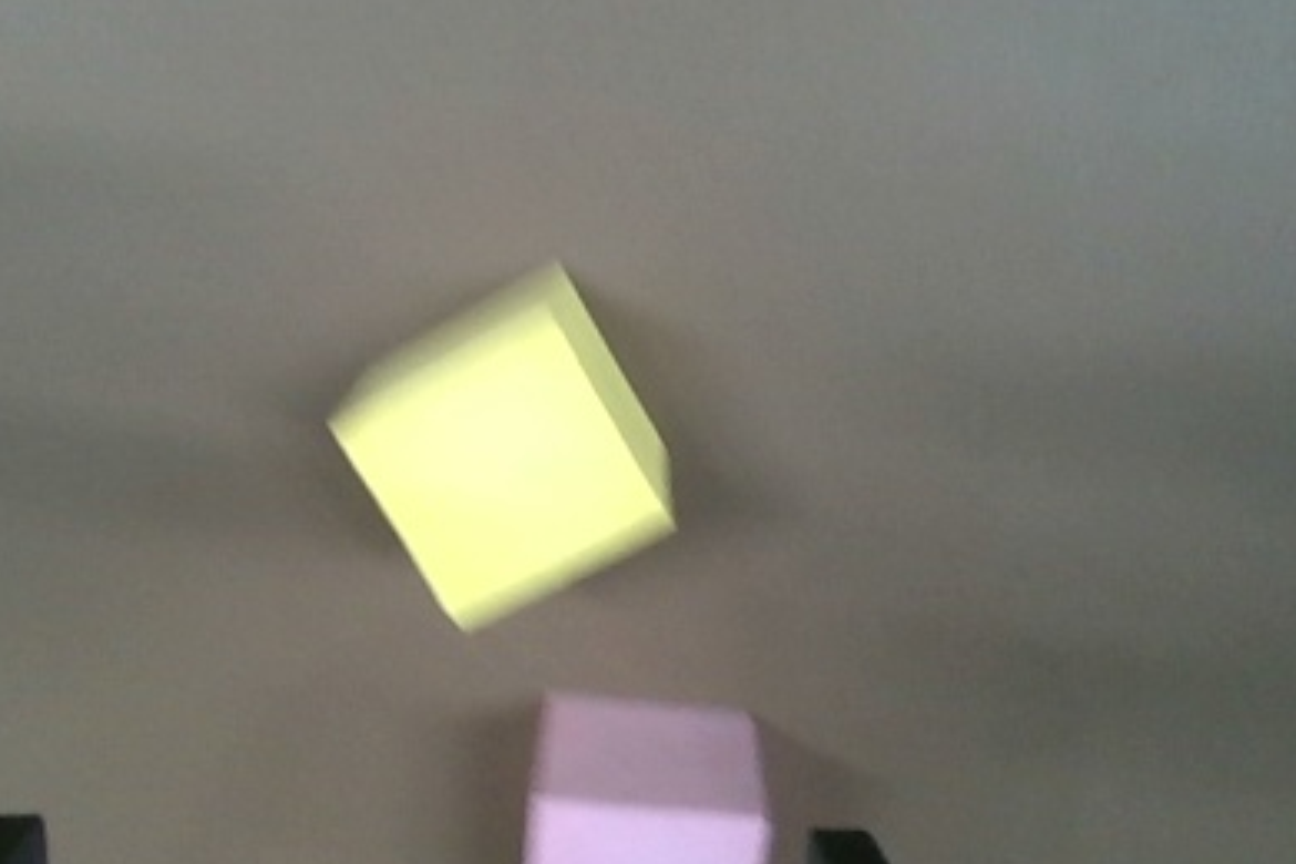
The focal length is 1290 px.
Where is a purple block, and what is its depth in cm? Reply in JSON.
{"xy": [649, 822], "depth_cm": 34.6}
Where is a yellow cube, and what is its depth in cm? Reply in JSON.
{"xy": [503, 440], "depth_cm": 31.9}
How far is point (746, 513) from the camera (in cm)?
37.9
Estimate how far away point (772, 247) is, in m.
0.357
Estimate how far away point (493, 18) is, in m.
0.347
